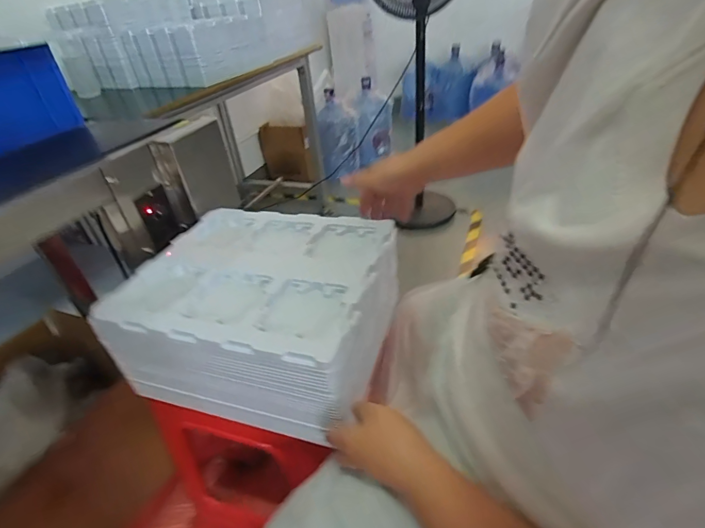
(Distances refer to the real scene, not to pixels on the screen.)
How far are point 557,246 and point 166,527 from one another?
3.248ft

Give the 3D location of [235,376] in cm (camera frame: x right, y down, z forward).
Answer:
(-13.1, 12.6, 42.4)

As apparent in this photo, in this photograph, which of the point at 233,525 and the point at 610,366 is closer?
the point at 610,366

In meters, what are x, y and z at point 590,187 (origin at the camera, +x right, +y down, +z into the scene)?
(0.112, -0.036, 0.185)

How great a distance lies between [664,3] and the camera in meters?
0.172

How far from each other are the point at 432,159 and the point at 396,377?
1.137 feet

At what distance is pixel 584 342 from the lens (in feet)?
0.568

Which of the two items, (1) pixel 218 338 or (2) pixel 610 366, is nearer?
(2) pixel 610 366

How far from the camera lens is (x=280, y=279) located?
48.2 cm

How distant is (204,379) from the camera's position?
0.447m

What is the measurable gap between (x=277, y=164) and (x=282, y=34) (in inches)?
38.41

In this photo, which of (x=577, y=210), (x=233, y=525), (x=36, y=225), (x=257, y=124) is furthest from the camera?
(x=257, y=124)

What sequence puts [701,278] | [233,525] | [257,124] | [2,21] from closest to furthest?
[701,278]
[233,525]
[2,21]
[257,124]

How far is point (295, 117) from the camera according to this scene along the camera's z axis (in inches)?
89.24

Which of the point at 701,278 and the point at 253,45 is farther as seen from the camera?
the point at 253,45

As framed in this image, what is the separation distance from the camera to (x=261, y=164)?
2240 mm

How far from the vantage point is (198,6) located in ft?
4.431

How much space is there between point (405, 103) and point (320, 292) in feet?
8.252

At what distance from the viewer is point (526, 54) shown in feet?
7.777

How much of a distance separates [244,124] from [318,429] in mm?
1975

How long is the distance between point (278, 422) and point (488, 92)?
8.424 feet

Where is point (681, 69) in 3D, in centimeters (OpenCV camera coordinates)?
(13.2, -7.8, 16.0)

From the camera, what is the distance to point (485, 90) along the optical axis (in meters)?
2.463
